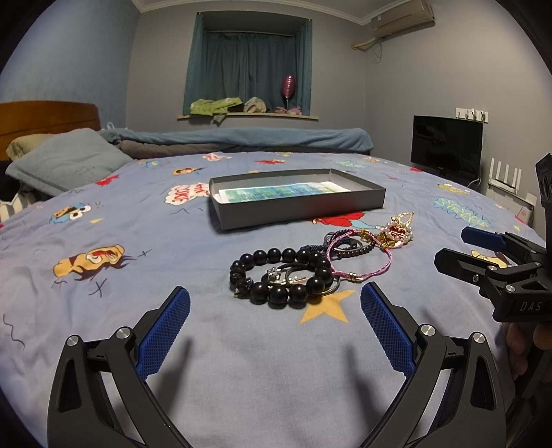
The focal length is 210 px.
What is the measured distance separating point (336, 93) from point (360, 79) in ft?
1.49

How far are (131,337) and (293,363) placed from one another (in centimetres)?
9.1

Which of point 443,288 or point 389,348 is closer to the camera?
point 389,348

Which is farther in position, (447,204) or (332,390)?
(447,204)

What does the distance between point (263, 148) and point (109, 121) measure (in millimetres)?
1615

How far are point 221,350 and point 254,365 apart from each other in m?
0.02

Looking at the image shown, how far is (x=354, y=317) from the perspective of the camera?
5.48 inches

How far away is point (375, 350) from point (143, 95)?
8.878 feet

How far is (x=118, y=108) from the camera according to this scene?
1.48 meters

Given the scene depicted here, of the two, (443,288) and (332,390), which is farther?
(443,288)

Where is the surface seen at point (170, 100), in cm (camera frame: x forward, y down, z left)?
(181.3, -140.7, 116.9)

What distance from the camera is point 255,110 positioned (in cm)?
223.0

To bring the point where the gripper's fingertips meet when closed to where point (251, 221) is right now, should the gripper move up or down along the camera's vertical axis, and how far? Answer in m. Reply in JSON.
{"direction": "up", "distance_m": 0.043}

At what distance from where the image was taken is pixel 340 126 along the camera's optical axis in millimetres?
2367

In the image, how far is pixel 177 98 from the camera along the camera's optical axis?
1829 millimetres

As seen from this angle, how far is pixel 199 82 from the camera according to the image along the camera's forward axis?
6.450 ft

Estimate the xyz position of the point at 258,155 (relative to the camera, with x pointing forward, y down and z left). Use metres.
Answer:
(1.035, -0.368, 0.090)

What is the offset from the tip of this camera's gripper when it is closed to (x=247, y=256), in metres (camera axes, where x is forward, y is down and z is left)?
(0.068, -0.007, 0.028)

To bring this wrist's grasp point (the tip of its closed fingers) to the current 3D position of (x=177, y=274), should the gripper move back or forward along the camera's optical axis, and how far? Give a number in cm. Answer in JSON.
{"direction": "forward", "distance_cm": 4.8}

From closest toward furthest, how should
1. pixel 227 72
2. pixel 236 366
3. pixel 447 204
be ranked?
1. pixel 236 366
2. pixel 447 204
3. pixel 227 72

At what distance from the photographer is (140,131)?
1859 mm

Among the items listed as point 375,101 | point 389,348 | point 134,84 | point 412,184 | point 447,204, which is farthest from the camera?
point 375,101

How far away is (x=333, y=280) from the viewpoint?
0.570 ft

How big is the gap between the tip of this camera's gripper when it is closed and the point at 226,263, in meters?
0.09

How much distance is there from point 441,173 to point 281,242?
169.3cm

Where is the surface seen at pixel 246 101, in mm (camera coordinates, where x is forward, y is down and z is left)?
(2486, -1707, 406)

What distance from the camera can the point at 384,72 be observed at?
5.736 ft
